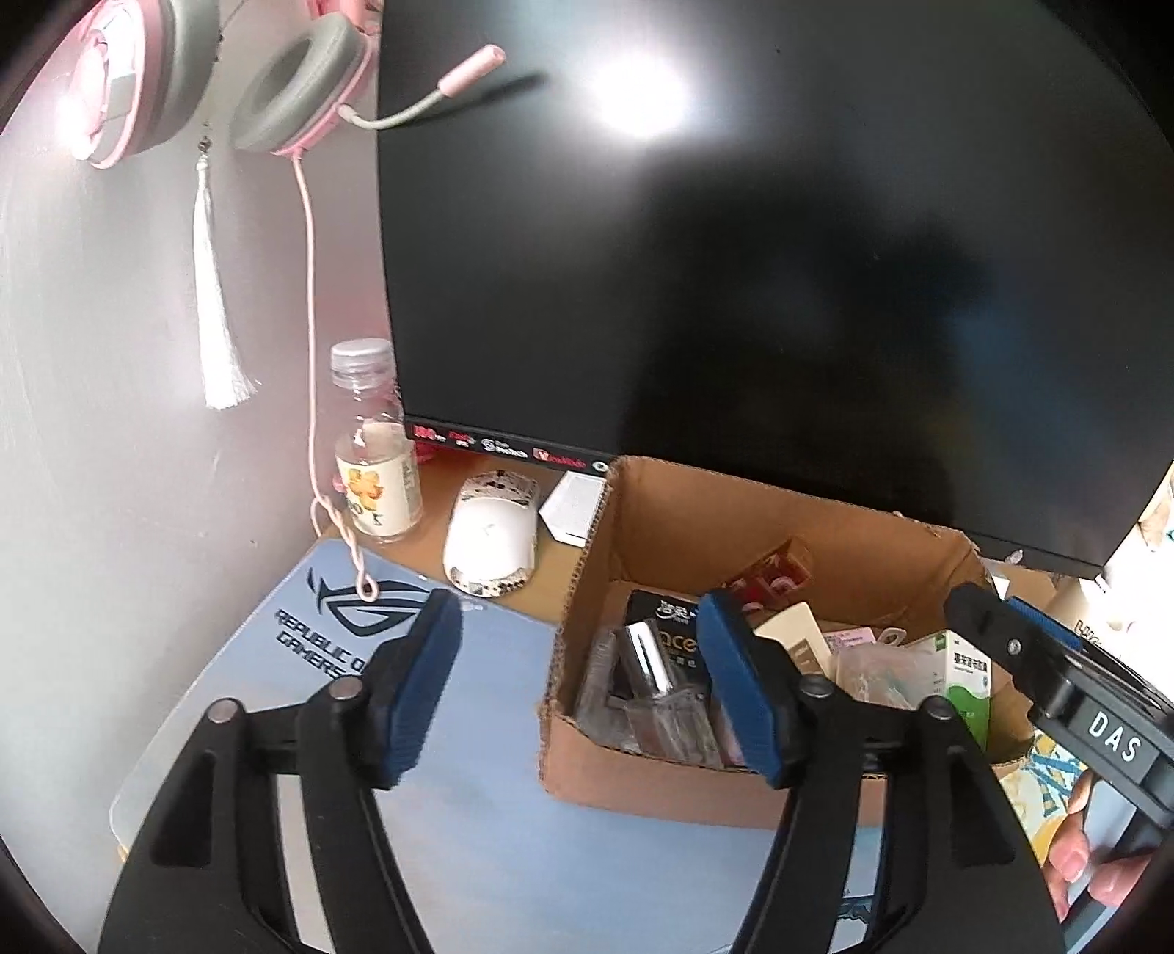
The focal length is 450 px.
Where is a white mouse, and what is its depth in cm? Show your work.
Position in the image: (491, 541)
Edges: (450, 525), (535, 542)
Size in pixels = √((535 − 450)² + (542 − 525)²) = 87 px
Real size ≈ 6.0 cm
Depth = focal length × real size ÷ size in pixels = 450 × 6.0 ÷ 87 = 31.0 cm
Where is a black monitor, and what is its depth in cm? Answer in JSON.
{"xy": [853, 249], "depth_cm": 14.9}
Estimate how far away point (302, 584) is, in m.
0.272
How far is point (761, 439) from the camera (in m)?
0.221
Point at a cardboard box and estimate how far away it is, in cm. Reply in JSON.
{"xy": [670, 528], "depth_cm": 26.0}
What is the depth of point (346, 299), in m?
0.308
